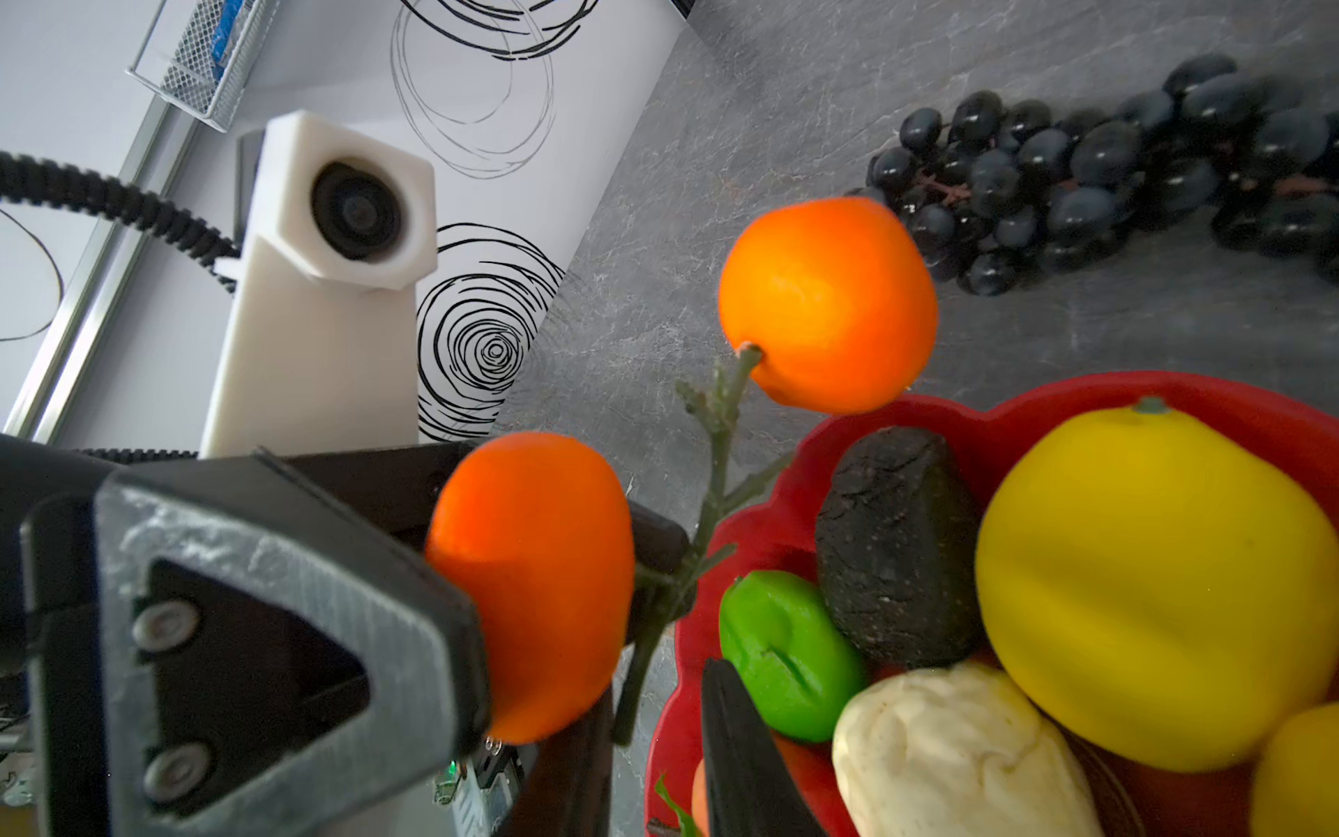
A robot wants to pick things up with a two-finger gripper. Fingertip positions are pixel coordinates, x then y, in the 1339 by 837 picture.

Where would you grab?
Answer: [[728, 442], [984, 222]]

